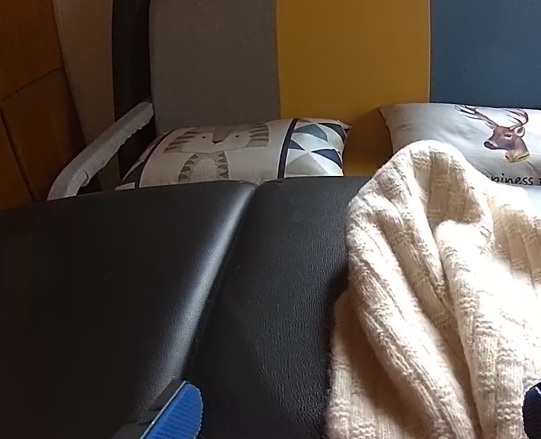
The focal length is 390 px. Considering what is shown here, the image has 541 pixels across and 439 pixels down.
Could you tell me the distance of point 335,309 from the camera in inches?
11.97

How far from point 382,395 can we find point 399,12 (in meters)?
0.896

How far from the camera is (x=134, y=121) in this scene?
982 mm

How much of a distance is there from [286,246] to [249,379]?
0.156m

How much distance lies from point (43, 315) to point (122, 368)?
15.4 centimetres

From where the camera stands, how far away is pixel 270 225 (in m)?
0.433

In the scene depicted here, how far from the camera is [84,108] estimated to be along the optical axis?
4.487 feet

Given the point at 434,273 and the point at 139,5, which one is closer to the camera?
the point at 434,273

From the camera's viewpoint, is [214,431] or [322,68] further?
[322,68]

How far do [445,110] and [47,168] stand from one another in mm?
1368

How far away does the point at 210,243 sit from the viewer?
0.426 m

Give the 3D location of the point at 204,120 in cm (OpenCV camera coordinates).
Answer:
(-18.6, -26.8, 103.3)

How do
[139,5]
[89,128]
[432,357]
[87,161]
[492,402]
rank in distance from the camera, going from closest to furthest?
[492,402], [432,357], [87,161], [139,5], [89,128]

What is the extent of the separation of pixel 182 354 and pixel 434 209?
26.1cm

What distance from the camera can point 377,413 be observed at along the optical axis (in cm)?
20.7

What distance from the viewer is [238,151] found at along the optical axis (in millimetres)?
795

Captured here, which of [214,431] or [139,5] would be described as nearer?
[214,431]

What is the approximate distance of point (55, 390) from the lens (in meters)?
0.296

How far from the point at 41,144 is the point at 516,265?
5.006 feet

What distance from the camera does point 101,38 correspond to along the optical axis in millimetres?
1204

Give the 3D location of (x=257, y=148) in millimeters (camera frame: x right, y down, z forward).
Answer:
(-30, -145, 791)

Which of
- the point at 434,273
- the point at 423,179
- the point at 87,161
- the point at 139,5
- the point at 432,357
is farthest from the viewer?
the point at 139,5

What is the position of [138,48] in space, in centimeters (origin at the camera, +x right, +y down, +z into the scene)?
(-41.3, -50.5, 103.6)
